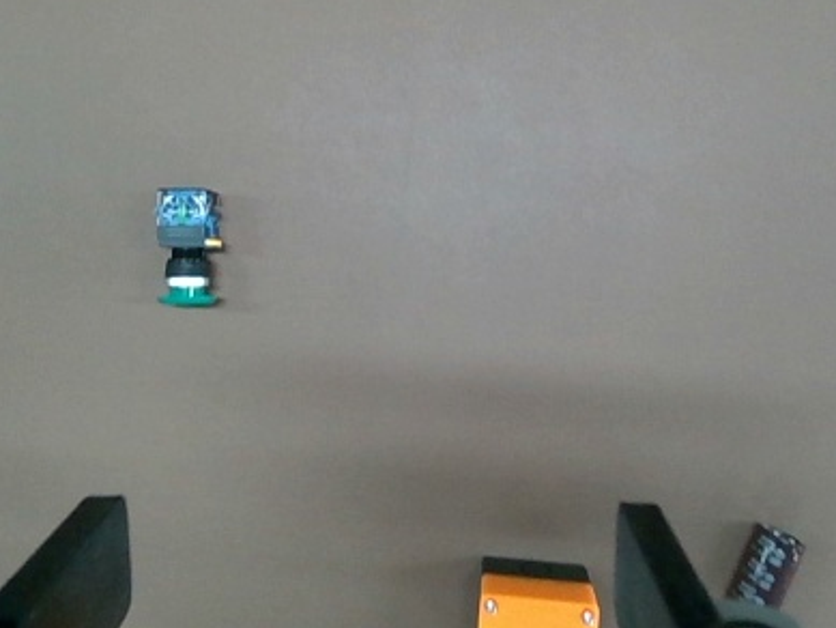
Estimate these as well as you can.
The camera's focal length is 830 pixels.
the orange box @ (538, 605) side relative to gripper (left/right) - right
the orange box @ (538, 605) up/down offset (gripper frame) - down: 8.3 inches
the orange box @ (538, 605) depth along approach from fingertips - 12.4 inches
